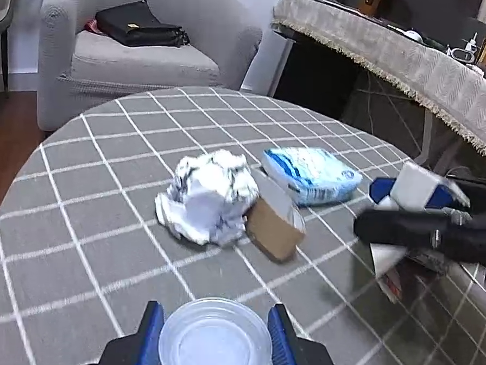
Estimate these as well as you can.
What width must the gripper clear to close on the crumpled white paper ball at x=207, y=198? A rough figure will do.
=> About 5 cm.
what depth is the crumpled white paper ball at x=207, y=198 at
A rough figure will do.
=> About 17 cm.
